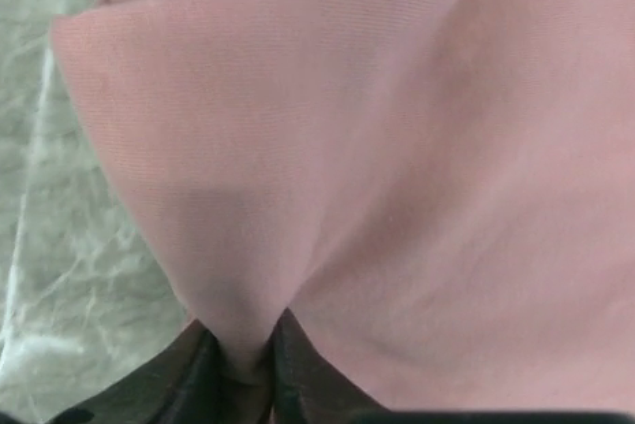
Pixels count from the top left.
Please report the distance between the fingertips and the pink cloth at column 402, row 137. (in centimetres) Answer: 7.0 cm
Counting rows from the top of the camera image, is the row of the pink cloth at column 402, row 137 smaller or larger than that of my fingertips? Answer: smaller
